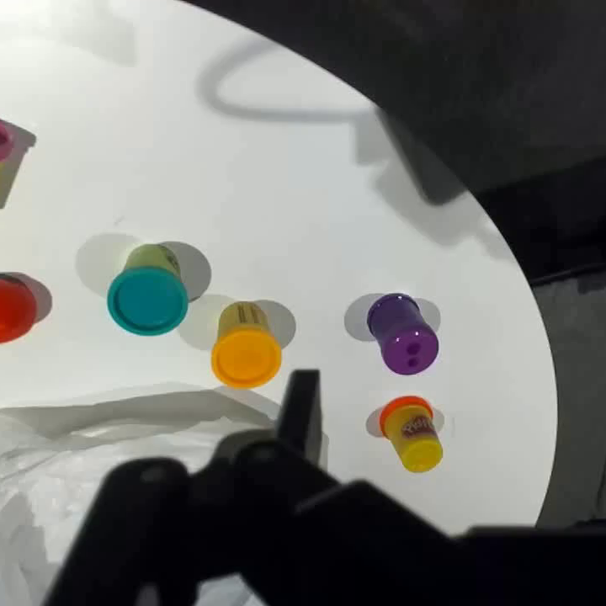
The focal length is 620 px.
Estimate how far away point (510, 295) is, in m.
0.545
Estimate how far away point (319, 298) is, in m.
0.500
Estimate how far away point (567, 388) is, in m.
1.125
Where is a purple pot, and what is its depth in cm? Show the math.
Location: (400, 329)
Endpoints: (380, 345), (425, 322)
Size in pixels = sqrt((425 - 380)**2 + (345 - 322)**2) = 51 px
Physical size ~ 3.9 cm
Distance from the camera = focal length * physical size / size in pixels = 620 * 3.9 / 51 = 47.4 cm
